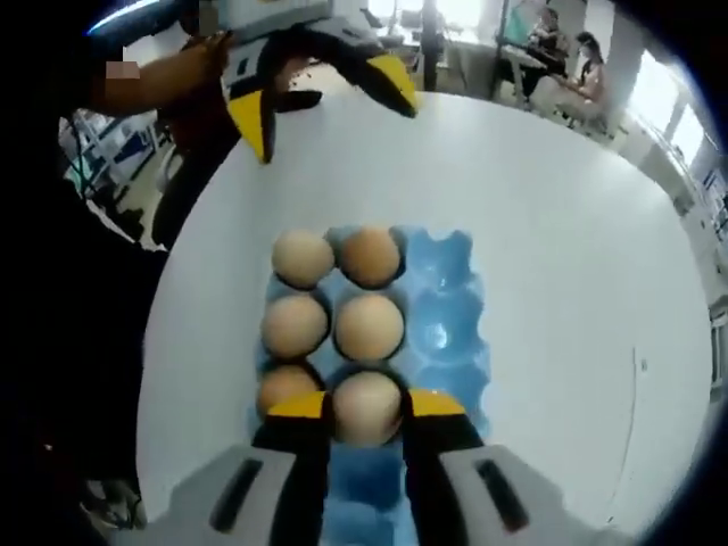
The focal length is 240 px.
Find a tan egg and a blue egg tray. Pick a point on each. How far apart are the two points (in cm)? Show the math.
Tan egg: at (370, 323), depth ~ 12.3 cm
Blue egg tray: at (444, 355), depth ~ 13.4 cm
Offset across the image ~ 5.0 cm
Depth offset = 13.4 - 12.3 = 1.1 cm
Total distance = sqrt(offset across the image**2 + depth offset**2) = sqrt(5.0**2 + 1.1**2) = 5.1 cm
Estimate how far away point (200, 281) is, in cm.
20.6
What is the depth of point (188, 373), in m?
0.164
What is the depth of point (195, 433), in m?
0.138
